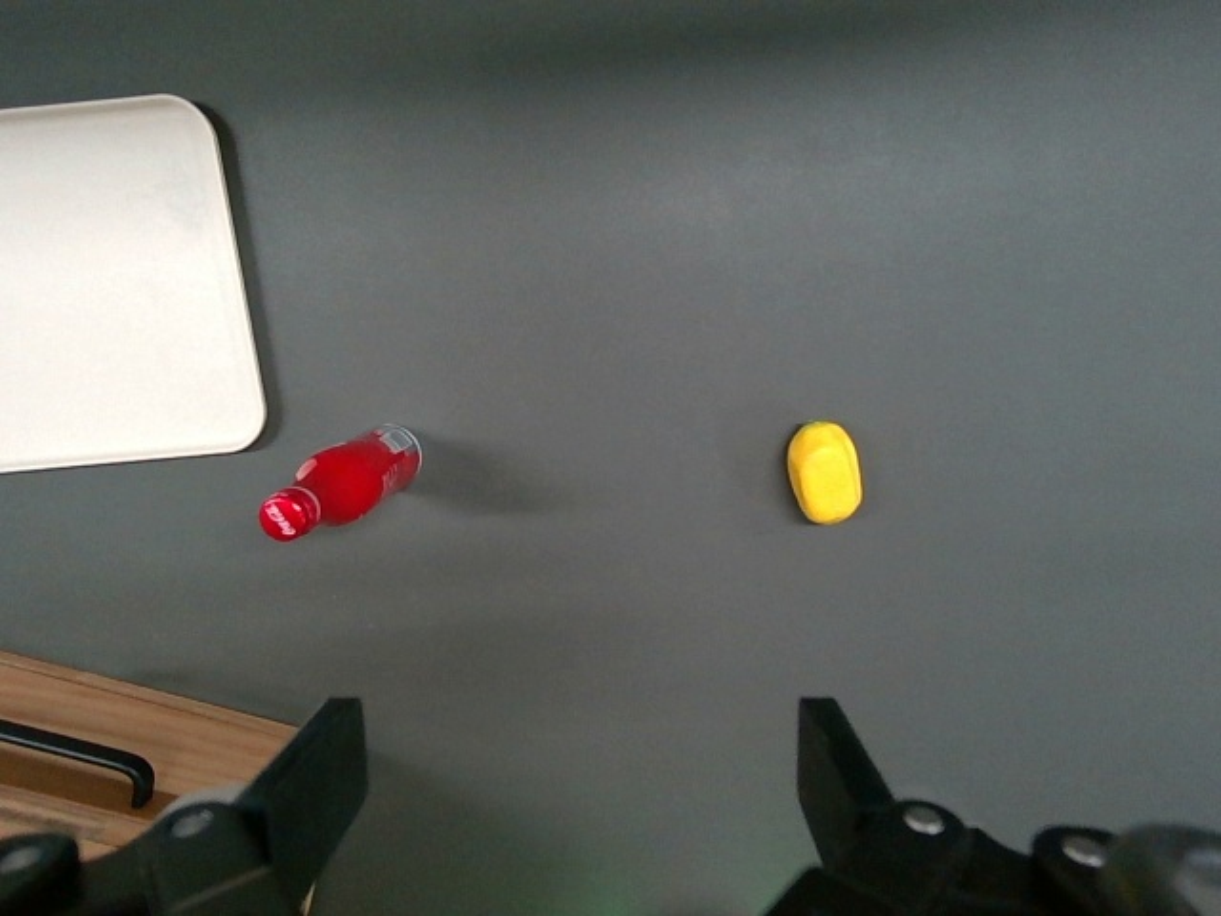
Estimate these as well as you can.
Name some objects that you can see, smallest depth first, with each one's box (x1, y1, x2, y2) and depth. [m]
- red bottle: [259, 424, 422, 542], 0.459 m
- yellow plastic object: [788, 422, 862, 525], 0.562 m
- white tray: [0, 95, 265, 471], 0.569 m
- wooden drawer: [0, 653, 296, 859], 0.596 m

